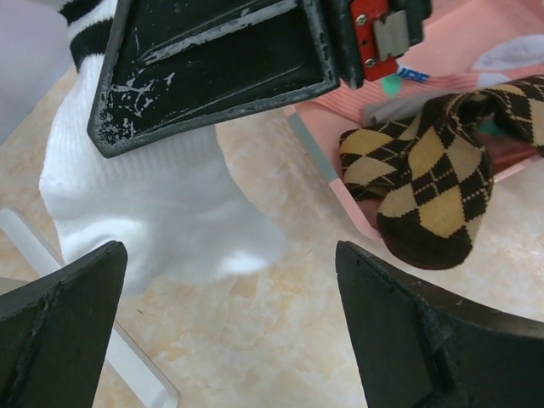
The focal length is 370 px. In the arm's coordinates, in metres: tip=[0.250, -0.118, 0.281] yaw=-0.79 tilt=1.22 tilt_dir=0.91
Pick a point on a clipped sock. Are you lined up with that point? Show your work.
Clipped sock: pixel (155, 199)
Going straight down, the gripper lands at: (314, 299)
Offset right in the image ≈ -0.024 m
Offset up in the image ≈ 0.020 m
Image right, in the arm's axes = (cos(yaw), sin(yaw)) = (cos(-0.79), sin(-0.79)) = (0.704, -0.710)
Image up, in the arm's axes = (-sin(yaw), cos(yaw)) = (0.710, 0.704)
Move = offset right · image right + offset up · image up = -0.024 · (0.704, -0.710) + 0.020 · (0.710, 0.704) = (-0.003, 0.031) m
Goal = tip + move = (0.250, -0.118) + (-0.003, 0.031) = (0.247, -0.087) m
Length of the move = √((-0.003)² + 0.031²) = 0.031 m
Lined up (within 0.02 m)? 0.031 ≥ 0.02, so no
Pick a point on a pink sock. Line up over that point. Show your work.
Pink sock: pixel (536, 54)
Going straight down, the gripper lands at: (314, 299)
Offset right in the image ≈ 0.232 m
Offset up in the image ≈ 0.220 m
Image right, in the arm's axes = (cos(yaw), sin(yaw)) = (cos(-0.79), sin(-0.79)) = (0.704, -0.710)
Image up, in the arm's axes = (-sin(yaw), cos(yaw)) = (0.710, 0.704)
Move = offset right · image right + offset up · image up = 0.232 · (0.704, -0.710) + 0.220 · (0.710, 0.704) = (0.320, -0.010) m
Goal = tip + move = (0.250, -0.118) + (0.320, -0.010) = (0.570, -0.128) m
Length of the move = √(0.320² + (-0.010)²) = 0.320 m
Lined up before moving (within 0.02 m)? 0.320 ≥ 0.02, so no
